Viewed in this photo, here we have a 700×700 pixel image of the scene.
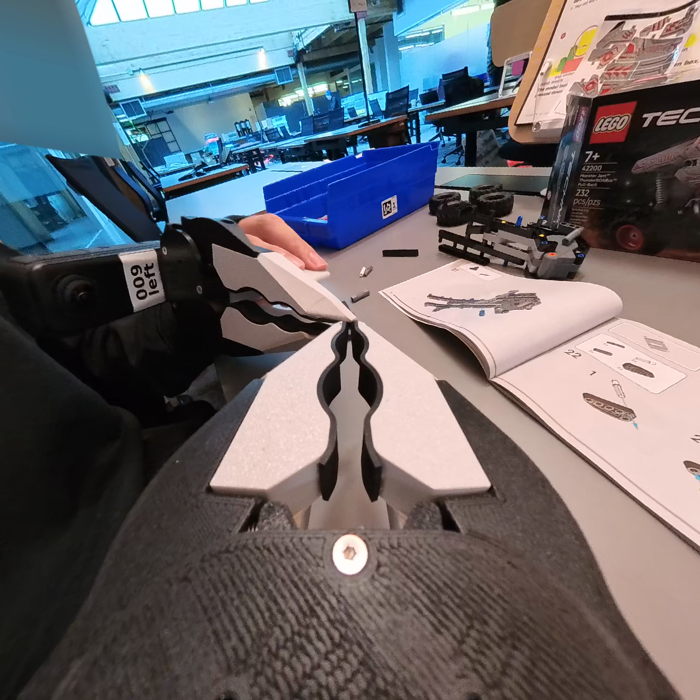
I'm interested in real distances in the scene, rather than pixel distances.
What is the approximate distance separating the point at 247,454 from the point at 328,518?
0.405ft

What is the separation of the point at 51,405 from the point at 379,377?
0.242m

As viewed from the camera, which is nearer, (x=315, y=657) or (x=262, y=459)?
(x=315, y=657)

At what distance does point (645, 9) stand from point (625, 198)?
0.815 feet

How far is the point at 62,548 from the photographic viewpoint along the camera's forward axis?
0.159m

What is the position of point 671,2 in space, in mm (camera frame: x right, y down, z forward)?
(349, -378, 319)

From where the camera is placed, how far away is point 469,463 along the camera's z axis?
0.225 ft

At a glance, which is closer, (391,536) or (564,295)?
(391,536)

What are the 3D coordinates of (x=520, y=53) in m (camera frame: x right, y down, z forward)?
(0.897, -1.559, 1.542)

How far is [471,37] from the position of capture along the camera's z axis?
14.685 feet

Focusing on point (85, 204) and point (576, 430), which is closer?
point (576, 430)

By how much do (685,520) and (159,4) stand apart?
7.804 meters

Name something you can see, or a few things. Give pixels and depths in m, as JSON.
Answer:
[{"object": "blue bin", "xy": [352, 204], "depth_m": 0.474}, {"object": "open instruction booklet", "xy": [530, 333], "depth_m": 0.221}, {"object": "grey table", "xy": [662, 288], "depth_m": 0.261}, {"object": "black beam", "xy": [400, 252], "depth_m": 0.427}]

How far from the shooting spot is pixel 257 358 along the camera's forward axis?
31.0 centimetres

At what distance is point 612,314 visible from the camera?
233mm

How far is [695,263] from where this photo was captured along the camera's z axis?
0.277 meters

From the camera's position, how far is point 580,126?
0.306 meters

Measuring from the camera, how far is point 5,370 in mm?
185
